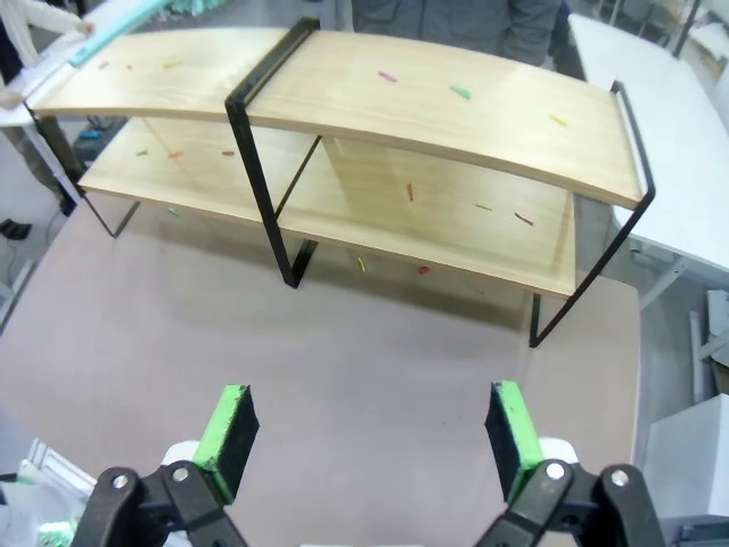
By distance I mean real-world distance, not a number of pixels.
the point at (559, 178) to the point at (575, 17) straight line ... 1500 millimetres.
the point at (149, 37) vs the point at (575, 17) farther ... The point at (575, 17).
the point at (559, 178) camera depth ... 333 millimetres.
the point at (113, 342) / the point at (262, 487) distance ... 361 millimetres.
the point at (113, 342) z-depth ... 619 millimetres.
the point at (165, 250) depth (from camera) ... 712 millimetres.
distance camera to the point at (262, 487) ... 512 millimetres.
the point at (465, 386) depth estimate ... 580 millimetres.
